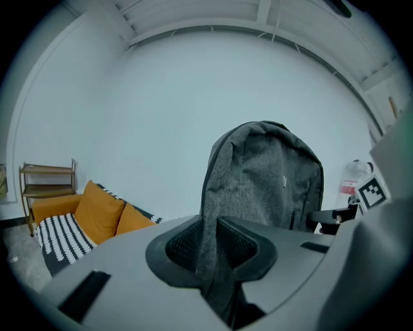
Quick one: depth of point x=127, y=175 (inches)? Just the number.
24.1
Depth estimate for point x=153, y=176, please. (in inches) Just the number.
23.0
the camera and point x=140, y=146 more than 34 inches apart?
no
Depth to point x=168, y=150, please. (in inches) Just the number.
22.7
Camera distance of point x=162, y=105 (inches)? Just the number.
23.4
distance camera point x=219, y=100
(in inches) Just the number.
21.6
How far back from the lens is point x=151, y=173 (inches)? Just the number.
23.1
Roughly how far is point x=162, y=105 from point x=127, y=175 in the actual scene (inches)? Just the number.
22.7
